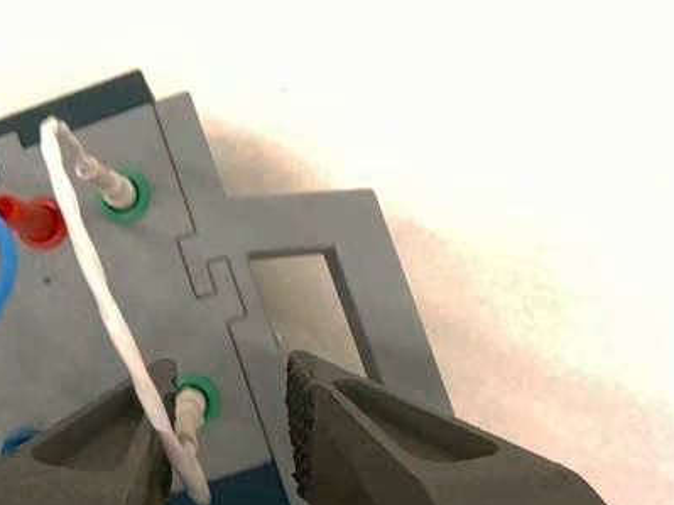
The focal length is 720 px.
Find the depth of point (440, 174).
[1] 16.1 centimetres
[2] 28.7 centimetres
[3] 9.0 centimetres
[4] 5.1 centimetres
[2]
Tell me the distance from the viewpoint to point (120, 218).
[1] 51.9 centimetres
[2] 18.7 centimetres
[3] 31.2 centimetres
[2]
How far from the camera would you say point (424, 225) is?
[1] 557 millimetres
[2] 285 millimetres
[2]
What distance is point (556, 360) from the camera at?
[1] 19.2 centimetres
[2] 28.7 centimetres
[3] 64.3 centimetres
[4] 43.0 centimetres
[2]
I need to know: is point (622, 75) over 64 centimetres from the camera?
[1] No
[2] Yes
[1]
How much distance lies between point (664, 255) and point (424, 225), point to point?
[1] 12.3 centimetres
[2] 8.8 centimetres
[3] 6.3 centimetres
[2]
